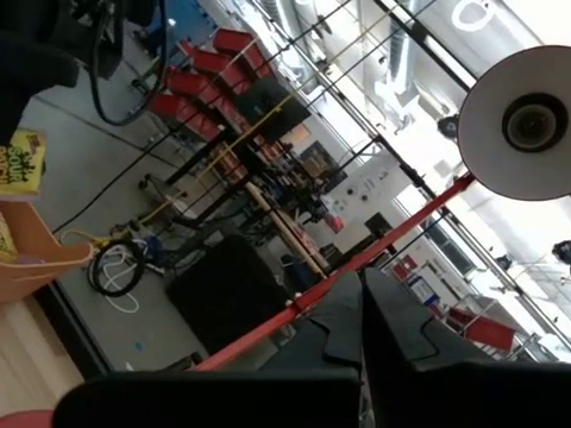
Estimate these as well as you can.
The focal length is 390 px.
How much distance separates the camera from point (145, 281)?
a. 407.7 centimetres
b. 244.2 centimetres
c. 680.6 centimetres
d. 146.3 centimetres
b. 244.2 centimetres
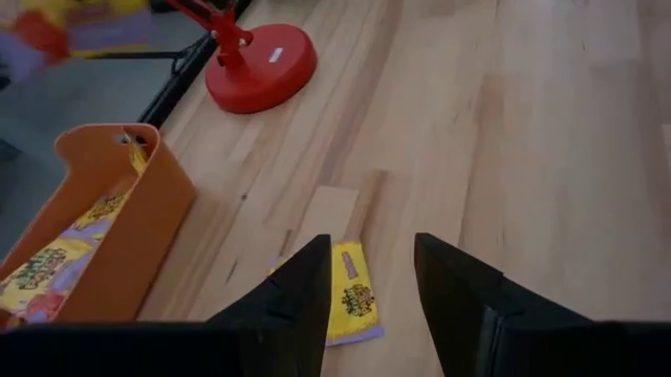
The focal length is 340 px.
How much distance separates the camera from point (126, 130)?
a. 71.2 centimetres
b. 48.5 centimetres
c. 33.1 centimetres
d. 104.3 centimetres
c. 33.1 centimetres
